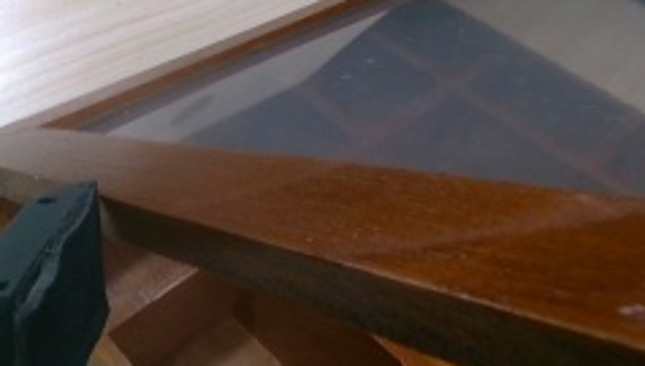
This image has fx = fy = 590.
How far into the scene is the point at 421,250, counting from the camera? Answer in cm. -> 7.3
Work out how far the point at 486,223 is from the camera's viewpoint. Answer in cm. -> 7.7
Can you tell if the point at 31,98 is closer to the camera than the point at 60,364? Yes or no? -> No
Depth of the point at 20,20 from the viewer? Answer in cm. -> 30.8
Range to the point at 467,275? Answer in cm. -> 6.7
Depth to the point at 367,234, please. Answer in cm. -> 7.8
